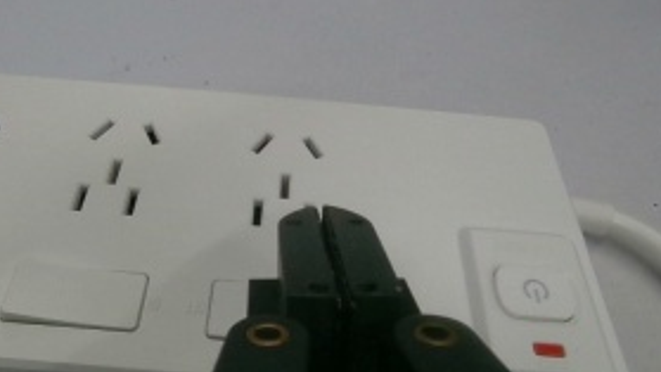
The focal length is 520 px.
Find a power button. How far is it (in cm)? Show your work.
Pixel: (534, 287)
Edge pixels: (498, 293), (572, 293)
Size in the image = 572 − 498 = 74 px
Actual size ≈ 1.7 cm
Distance from the camera = focal length × actual size / size in the image = 520 × 1.7 / 74 = 11.9 cm
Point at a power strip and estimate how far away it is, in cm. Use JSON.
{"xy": [22, 240], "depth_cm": 11.9}
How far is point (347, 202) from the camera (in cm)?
13.1
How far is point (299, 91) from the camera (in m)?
0.19
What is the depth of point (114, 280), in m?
0.11
